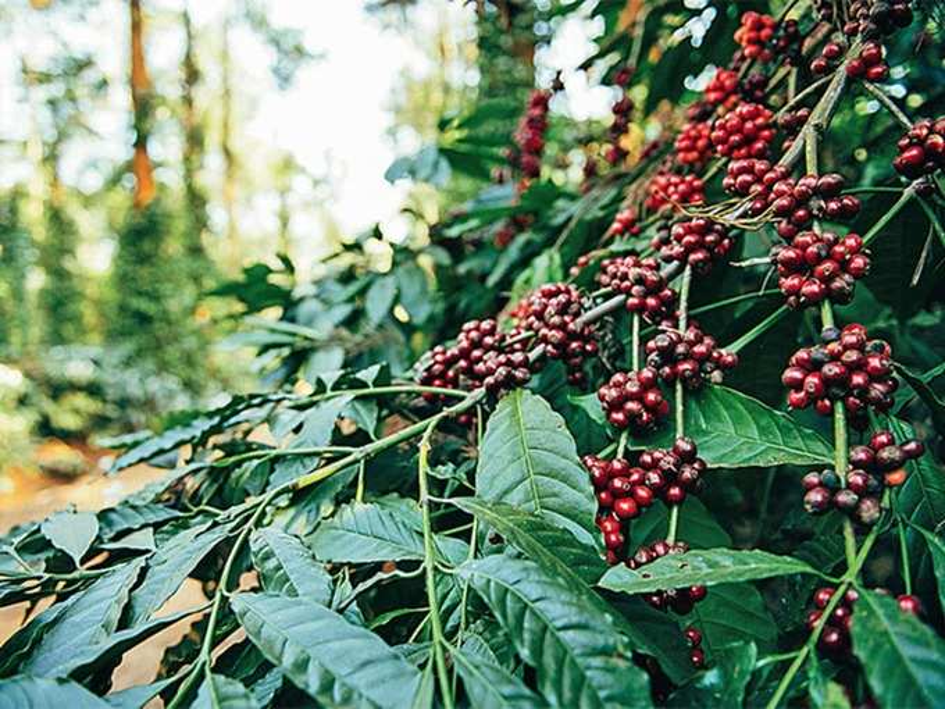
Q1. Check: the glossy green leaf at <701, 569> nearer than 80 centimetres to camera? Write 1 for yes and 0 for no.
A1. 1

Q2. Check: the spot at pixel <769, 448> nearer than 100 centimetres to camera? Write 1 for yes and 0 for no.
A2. 1

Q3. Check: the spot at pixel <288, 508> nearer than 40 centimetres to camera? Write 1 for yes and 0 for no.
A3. 0

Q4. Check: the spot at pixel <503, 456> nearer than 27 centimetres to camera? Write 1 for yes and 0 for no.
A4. 0

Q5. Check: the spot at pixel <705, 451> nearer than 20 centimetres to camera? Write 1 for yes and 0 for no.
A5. 0

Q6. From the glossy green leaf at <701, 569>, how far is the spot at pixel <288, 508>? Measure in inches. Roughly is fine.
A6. About 13 inches, straight-line.

